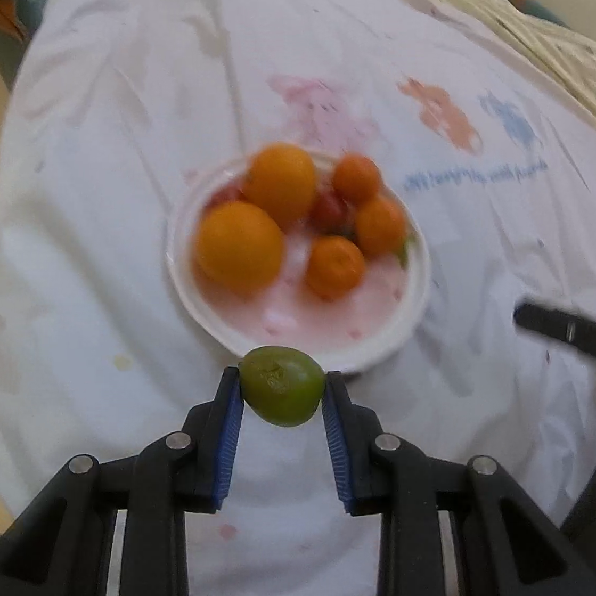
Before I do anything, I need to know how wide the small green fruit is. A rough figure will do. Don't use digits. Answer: Twenty-eight millimetres
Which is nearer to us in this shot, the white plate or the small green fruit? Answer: The small green fruit
